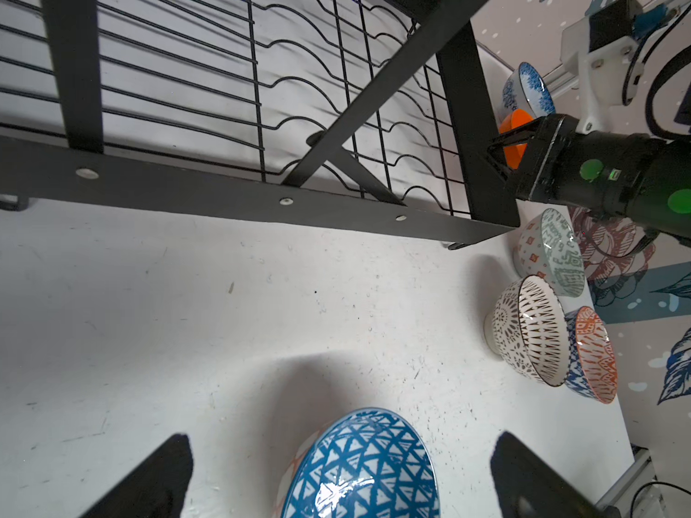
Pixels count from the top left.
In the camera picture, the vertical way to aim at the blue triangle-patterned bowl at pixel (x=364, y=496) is down.
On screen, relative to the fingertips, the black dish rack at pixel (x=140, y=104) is higher.
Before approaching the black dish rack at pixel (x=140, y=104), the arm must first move 133 mm to the left and 87 mm up.
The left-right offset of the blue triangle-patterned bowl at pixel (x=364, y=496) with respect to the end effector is 17 mm to the right.
